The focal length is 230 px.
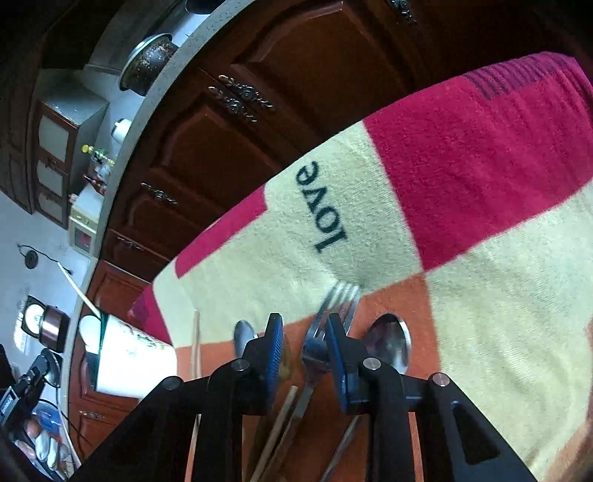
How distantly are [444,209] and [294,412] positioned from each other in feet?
0.50

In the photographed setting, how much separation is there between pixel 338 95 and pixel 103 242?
45.85 inches

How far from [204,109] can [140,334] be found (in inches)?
19.27

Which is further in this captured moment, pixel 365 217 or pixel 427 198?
pixel 365 217

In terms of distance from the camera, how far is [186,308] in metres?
0.25

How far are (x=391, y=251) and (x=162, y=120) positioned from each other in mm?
607

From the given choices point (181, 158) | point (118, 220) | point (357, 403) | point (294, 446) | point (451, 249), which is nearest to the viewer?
point (357, 403)

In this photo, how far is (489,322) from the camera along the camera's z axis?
0.08 meters

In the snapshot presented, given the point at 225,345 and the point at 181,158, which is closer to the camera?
the point at 225,345

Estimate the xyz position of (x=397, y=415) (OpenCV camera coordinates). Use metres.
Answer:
(0.029, 0.045, 0.052)

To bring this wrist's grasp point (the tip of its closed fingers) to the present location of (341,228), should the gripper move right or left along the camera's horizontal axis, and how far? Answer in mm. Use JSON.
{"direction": "right", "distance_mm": 25}

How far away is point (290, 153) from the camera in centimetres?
54.4

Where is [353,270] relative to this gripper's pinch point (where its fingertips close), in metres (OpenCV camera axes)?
(0.032, -0.033, 0.007)

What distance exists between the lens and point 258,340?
3.82 inches

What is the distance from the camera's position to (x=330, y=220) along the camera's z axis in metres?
0.14

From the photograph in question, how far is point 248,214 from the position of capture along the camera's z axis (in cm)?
17.1

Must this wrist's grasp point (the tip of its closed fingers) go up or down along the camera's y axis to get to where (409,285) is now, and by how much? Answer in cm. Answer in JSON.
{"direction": "up", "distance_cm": 2.5}

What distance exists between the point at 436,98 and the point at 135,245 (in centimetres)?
113.8

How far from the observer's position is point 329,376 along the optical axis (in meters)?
0.13

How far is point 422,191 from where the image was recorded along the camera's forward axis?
0.10 meters

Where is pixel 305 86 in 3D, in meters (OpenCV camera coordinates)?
(0.014, -0.381, 0.385)

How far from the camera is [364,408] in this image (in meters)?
0.07

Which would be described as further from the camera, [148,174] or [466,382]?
[148,174]

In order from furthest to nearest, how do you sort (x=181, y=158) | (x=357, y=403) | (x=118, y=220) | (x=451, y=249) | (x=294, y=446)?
1. (x=118, y=220)
2. (x=181, y=158)
3. (x=294, y=446)
4. (x=451, y=249)
5. (x=357, y=403)

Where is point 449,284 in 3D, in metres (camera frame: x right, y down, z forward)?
(0.077, 0.010, 0.099)

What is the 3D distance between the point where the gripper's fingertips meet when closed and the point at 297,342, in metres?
0.03

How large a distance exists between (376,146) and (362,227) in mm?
49
